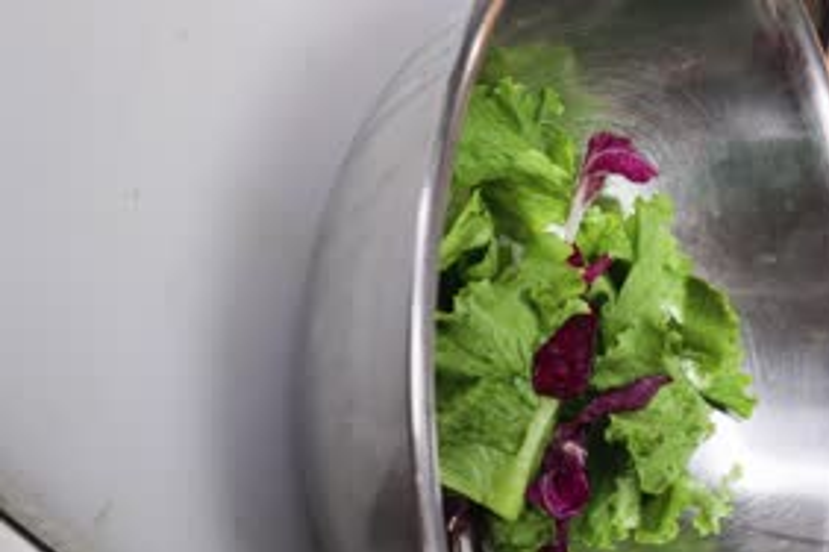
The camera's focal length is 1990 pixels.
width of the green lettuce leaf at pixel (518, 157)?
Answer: Looks like 2.5 inches.
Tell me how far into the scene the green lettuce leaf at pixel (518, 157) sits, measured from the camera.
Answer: The camera is 30.6 inches from the green lettuce leaf at pixel (518, 157).
